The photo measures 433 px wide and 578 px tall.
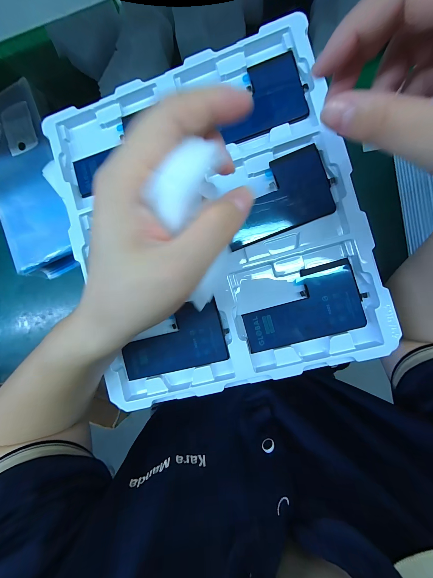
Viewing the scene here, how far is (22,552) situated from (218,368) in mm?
173

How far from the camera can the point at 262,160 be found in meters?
0.208

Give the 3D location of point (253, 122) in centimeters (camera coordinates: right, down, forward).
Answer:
(3.6, -16.4, 21.1)

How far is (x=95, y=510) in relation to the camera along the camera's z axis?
169mm

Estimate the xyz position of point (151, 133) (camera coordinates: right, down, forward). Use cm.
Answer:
(-2.7, -6.5, 9.0)

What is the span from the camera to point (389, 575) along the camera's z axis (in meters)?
0.100

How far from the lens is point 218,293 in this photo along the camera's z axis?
0.681 feet

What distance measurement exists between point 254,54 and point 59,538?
427mm

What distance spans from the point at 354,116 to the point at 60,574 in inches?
12.23

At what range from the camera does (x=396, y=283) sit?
229mm

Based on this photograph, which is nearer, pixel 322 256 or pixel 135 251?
pixel 135 251

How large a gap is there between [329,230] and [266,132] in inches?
4.49

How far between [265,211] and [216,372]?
6.54 inches

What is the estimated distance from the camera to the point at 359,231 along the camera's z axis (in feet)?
0.625

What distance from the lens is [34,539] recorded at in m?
0.143

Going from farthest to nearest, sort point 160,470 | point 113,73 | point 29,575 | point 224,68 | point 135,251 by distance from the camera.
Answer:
point 113,73 → point 224,68 → point 160,470 → point 29,575 → point 135,251

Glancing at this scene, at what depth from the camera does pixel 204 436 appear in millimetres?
217

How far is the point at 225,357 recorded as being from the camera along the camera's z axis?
0.695 ft

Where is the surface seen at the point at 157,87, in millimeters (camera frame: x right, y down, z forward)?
(-59, -203, 217)

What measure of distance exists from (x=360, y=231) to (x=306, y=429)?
0.186m

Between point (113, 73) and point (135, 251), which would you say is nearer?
point (135, 251)

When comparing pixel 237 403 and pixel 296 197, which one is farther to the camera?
pixel 237 403

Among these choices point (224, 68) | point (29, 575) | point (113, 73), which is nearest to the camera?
point (29, 575)
